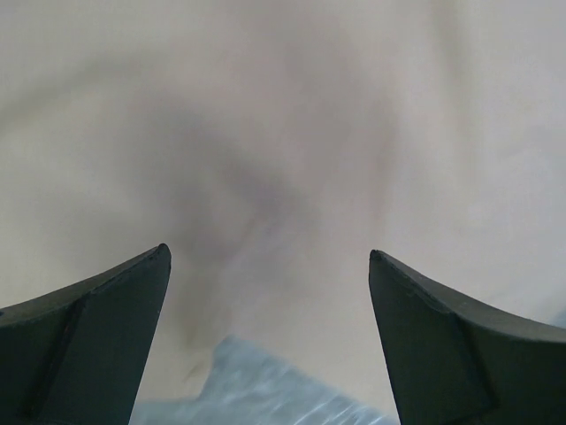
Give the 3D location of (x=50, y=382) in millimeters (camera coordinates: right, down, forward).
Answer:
(-50, 36, 75)

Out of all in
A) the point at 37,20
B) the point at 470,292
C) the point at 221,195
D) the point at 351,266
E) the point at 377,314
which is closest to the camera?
the point at 377,314

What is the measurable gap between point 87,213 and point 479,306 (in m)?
0.207

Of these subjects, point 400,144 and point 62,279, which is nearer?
point 62,279

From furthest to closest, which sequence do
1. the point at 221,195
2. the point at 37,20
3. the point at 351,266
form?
the point at 351,266 > the point at 221,195 > the point at 37,20

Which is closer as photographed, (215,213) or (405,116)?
(215,213)

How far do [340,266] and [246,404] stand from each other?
0.495ft

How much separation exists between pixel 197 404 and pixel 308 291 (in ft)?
0.434

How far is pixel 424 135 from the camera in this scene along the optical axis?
27.8 cm

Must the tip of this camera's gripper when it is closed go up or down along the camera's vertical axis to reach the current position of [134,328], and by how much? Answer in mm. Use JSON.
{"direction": "down", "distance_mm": 20}

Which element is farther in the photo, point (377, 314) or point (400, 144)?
point (400, 144)

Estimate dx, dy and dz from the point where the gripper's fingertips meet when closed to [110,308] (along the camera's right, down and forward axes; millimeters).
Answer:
(-44, 9, -50)

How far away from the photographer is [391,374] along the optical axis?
118 mm

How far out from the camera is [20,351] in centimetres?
6.6

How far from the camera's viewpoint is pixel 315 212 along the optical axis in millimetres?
265

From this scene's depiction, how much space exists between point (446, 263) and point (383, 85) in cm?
19.0

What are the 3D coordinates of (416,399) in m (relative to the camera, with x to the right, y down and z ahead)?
(0.038, 0.051, 0.095)

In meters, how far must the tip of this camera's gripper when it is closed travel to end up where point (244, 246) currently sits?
0.106

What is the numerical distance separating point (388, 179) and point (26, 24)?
0.248 m

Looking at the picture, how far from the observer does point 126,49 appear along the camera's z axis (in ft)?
0.610

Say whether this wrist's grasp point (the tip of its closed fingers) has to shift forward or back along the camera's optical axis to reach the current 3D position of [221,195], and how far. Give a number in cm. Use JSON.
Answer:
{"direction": "forward", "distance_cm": 8.4}

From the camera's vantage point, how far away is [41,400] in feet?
0.238

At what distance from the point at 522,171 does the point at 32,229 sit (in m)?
0.408

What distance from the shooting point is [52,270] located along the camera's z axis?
0.691 ft

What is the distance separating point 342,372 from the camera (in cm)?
33.9

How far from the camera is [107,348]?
3.86 inches

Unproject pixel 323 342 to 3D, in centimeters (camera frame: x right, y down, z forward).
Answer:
(3.8, 11.6, 31.5)
